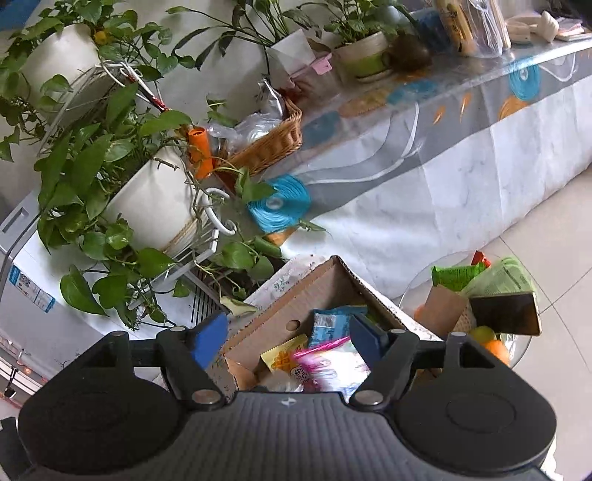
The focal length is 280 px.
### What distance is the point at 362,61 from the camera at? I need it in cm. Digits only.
49.7

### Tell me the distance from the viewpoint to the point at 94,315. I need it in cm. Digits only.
41.8

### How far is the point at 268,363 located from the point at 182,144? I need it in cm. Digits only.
37.8

